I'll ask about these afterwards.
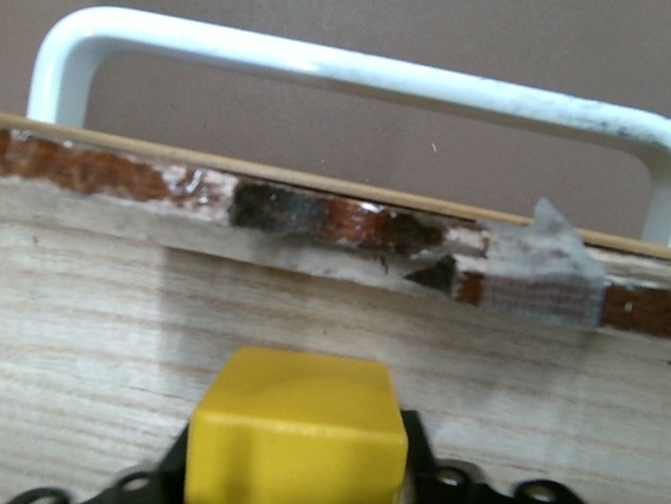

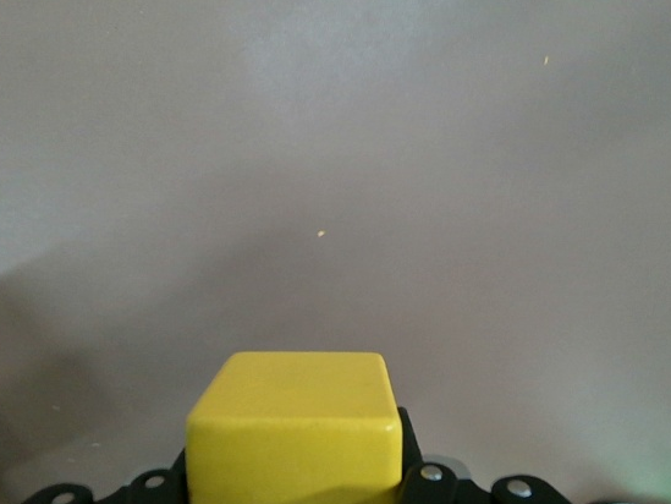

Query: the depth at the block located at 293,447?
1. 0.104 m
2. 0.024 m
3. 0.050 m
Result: 1
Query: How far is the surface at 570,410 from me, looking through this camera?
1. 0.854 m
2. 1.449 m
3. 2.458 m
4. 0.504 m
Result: 4
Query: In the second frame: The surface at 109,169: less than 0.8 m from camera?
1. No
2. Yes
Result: 2
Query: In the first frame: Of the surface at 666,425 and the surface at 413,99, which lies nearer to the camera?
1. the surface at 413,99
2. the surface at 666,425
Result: 1
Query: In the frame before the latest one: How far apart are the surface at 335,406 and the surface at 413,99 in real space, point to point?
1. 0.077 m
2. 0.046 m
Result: 1
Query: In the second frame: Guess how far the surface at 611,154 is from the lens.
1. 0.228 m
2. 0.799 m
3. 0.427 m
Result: 3
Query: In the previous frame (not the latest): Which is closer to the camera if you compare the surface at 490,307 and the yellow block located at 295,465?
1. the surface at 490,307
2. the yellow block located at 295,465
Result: 1
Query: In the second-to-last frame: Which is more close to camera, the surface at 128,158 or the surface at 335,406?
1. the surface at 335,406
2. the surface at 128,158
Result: 2
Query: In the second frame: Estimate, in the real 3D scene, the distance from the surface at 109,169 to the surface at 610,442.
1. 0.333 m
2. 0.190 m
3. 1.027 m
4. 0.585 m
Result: 4
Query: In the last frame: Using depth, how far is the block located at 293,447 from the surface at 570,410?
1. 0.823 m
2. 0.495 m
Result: 2
